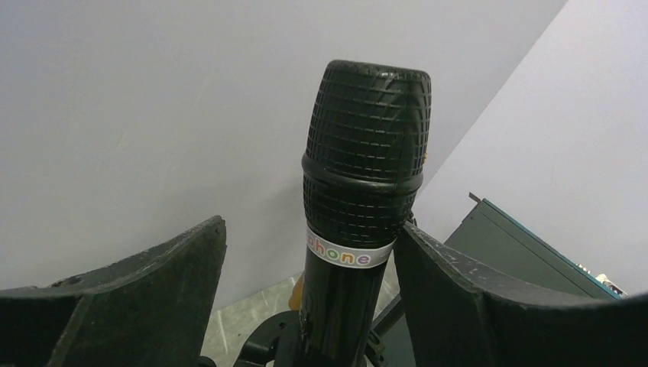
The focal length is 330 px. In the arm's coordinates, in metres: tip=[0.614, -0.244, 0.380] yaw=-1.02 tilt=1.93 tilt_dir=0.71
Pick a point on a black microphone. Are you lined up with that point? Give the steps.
Black microphone: pixel (363, 158)
Spot straight below the gripper: (251, 339)
Gap right in the picture ≈ 0.000 m
Gap up in the picture ≈ -0.027 m, ignoring height (the point only appears above the landing spot because of the viewpoint)
Picture right, in the arm's axes = (cos(yaw), sin(yaw)) = (cos(-1.02), sin(-1.02)) = (0.523, -0.852)
Picture up, in the arm's axes = (-sin(yaw), cos(yaw)) = (0.852, 0.523)
Move = gap right × picture right + gap up × picture up = 0.000 × (0.523, -0.852) + (-0.027) × (0.852, 0.523) = (-0.023, -0.014) m
Target = tip + move = (0.614, -0.244) + (-0.023, -0.014) = (0.591, -0.258) m
Distance to move = √((-0.023)² + (-0.014)²) = 0.027 m
Lined up (within 0.02 m)? 0.027 ≥ 0.02, so no
